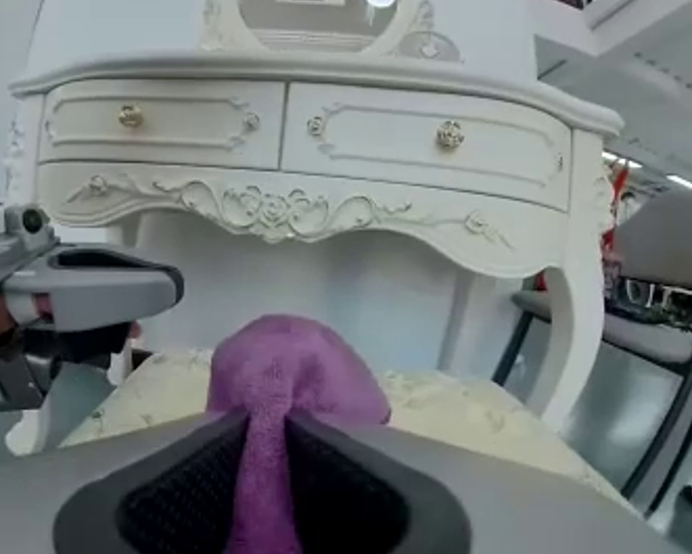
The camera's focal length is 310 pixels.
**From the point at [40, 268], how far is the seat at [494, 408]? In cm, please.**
Just about 33.3 cm.

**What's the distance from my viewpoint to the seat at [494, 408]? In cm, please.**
The camera is 24.1 cm from the seat at [494, 408].

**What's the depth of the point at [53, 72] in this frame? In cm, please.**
That's 28.7 cm.

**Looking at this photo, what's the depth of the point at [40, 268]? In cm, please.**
13.3 cm, roughly.

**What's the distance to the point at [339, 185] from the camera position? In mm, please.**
Roughly 382 mm.

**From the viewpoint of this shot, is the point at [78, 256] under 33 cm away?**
yes

